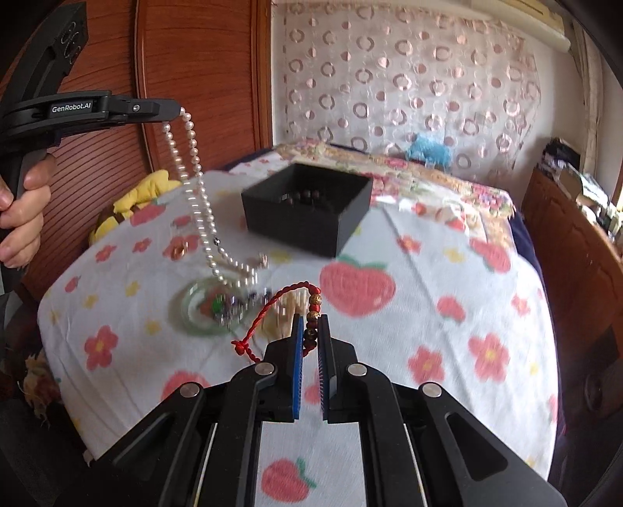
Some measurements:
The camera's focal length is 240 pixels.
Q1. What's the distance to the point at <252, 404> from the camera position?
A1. 2.5 inches

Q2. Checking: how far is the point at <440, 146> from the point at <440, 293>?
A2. 76.1 inches

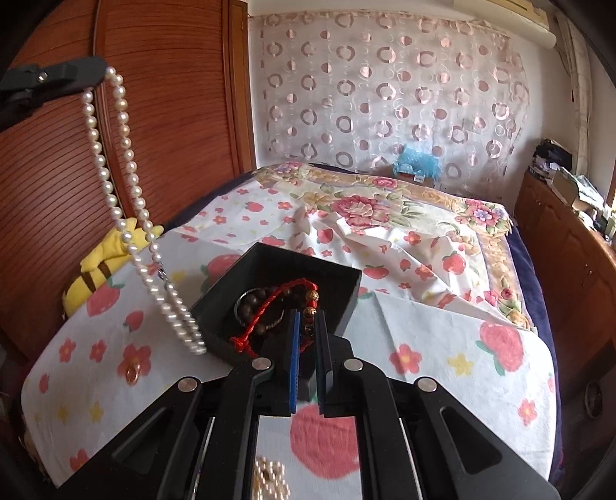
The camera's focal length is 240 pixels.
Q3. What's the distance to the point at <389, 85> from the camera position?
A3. 53.9 inches

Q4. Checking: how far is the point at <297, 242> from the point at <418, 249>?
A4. 16.7 inches

